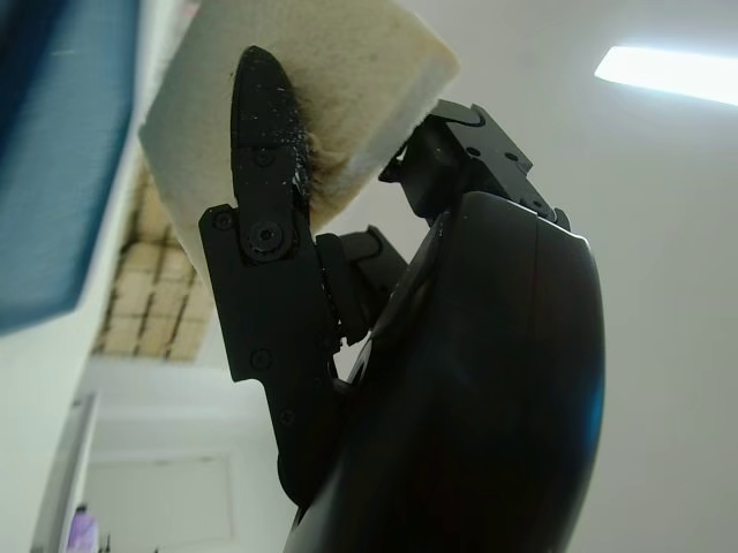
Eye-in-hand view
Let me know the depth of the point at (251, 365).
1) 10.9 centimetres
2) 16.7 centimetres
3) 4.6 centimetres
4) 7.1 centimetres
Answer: 4
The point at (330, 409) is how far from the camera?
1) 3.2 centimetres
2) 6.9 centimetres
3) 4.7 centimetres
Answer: 2
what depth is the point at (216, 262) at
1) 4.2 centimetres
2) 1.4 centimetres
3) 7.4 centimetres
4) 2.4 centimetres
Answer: 3
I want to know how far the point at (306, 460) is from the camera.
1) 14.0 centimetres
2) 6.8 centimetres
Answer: 2
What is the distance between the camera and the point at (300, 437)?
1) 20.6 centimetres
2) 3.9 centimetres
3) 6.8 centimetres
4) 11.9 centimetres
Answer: 3
